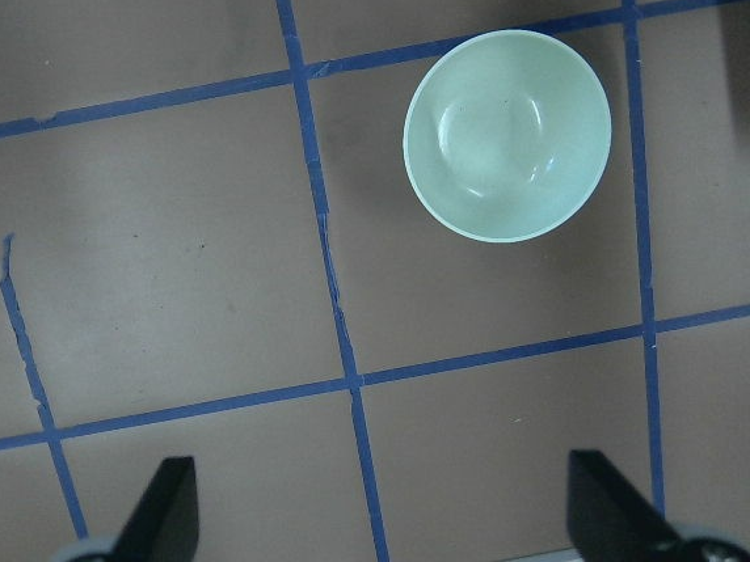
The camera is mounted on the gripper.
Getting the fingertips onto the pale green bowl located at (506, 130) requires moving 4 inches to the right, 4 inches up and 12 inches forward.
